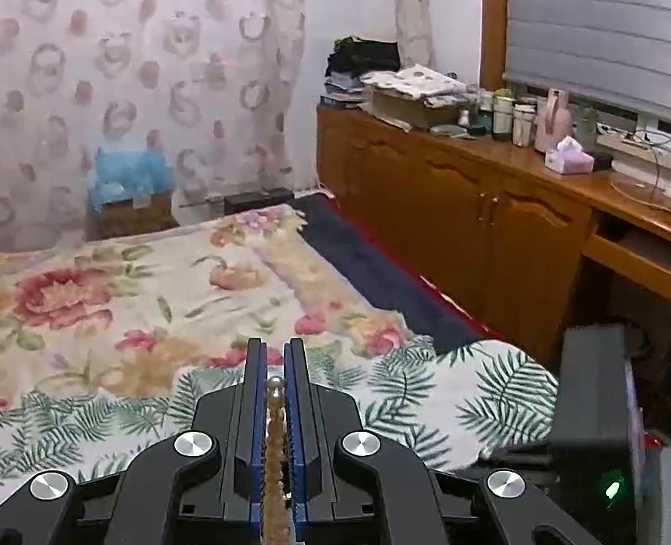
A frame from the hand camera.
Hey, which is nearer the camera, the spot at pixel (283, 220) or the spot at pixel (116, 399)?
the spot at pixel (116, 399)

How far is the spot at pixel (201, 189) from where the picture was taken? In cm, please. Roughly is fine. Spell it out.
two hundred eleven centimetres

The spot at pixel (201, 189) from the spot at pixel (577, 333), distance? In cm, please. Roughly is fine. Spell it out.
two hundred eleven centimetres

In this picture, how far from the camera is the spot at pixel (577, 333)? In cm, please. Roughly is fine. Spell it out.
eighteen centimetres

